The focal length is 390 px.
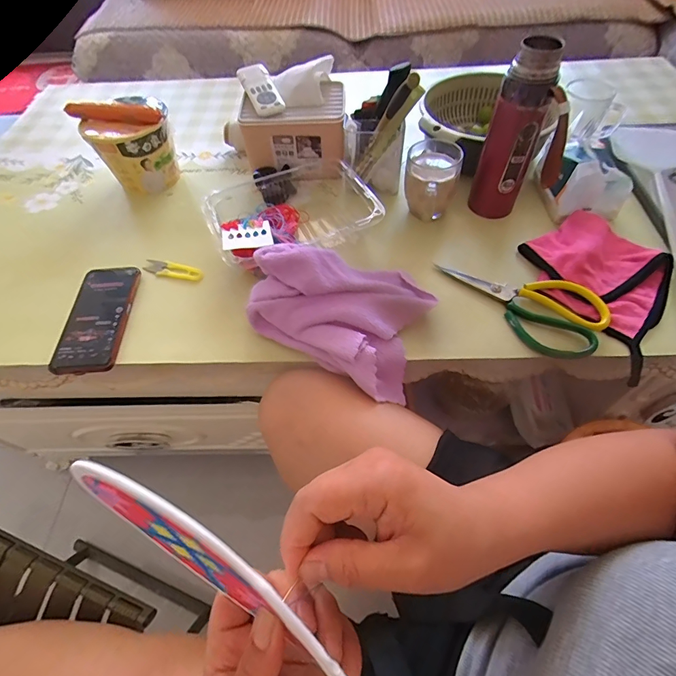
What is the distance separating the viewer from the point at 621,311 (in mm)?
480

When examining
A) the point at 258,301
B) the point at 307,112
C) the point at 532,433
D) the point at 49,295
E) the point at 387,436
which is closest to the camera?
the point at 387,436

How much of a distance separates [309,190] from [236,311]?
0.26 meters

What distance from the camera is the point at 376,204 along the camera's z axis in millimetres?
540

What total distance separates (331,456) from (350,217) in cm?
36.8

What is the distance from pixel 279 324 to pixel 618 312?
412 mm

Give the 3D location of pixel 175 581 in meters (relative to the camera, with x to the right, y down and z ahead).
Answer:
(-0.393, 0.588, 0.948)

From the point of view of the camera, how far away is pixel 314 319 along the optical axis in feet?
1.51

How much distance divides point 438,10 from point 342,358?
1413 mm

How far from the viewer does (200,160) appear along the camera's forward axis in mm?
724

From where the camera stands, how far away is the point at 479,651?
311 millimetres

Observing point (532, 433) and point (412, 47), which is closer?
point (532, 433)

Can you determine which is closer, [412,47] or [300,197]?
[300,197]

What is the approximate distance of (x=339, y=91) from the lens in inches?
24.97

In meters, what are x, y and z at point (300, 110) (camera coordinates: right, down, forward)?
(-0.058, -0.357, 0.617)

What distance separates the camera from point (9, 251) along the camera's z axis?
1.893ft

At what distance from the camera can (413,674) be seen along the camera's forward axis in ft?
1.11

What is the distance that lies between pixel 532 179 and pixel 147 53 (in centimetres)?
123.9

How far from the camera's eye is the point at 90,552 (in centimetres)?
80.3

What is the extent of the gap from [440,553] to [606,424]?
23.72 inches

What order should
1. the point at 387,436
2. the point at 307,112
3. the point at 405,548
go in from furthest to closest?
the point at 307,112 → the point at 387,436 → the point at 405,548

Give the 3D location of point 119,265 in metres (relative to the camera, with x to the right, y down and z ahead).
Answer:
(-0.320, -0.106, 0.576)

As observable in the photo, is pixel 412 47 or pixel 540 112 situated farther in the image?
pixel 412 47
